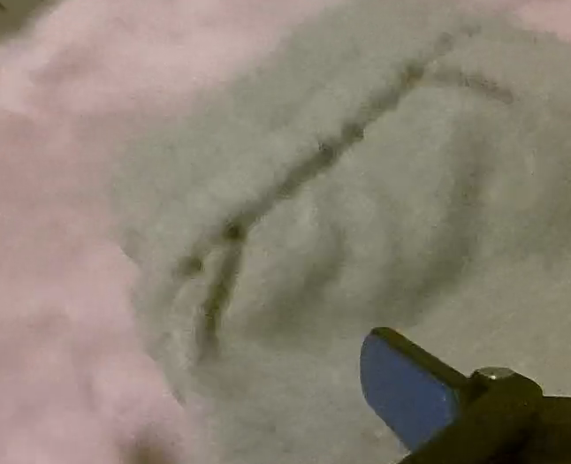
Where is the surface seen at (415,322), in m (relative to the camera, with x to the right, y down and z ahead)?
(0.036, 0.024, 0.176)

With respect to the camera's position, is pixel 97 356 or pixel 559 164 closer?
pixel 559 164

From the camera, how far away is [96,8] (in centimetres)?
41.4

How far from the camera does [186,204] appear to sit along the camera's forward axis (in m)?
0.185

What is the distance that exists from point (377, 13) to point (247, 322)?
0.372ft

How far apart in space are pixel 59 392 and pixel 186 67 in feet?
0.591

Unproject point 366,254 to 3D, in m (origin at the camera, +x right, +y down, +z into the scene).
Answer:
(0.022, 0.006, 0.177)

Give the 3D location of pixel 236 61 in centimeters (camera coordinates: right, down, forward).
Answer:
(-2.3, -8.3, 31.4)

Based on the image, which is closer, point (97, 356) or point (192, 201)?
point (192, 201)

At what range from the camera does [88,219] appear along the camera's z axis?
0.270 meters

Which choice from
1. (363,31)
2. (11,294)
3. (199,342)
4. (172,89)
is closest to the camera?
(199,342)

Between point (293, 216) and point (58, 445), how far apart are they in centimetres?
11.0

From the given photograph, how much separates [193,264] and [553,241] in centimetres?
10.2

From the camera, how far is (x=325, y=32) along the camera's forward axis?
21.2 centimetres

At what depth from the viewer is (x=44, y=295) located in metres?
0.249

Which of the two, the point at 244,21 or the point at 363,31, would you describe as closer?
the point at 363,31

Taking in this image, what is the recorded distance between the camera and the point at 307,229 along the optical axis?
18.0 centimetres

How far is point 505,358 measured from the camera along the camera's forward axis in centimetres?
16.5

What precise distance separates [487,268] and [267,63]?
0.311ft

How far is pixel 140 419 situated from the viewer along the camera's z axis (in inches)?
7.97

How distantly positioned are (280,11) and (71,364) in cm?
21.0

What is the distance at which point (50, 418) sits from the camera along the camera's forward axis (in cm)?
21.1

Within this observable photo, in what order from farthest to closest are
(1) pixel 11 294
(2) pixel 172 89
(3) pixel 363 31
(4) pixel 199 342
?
(2) pixel 172 89 → (1) pixel 11 294 → (3) pixel 363 31 → (4) pixel 199 342
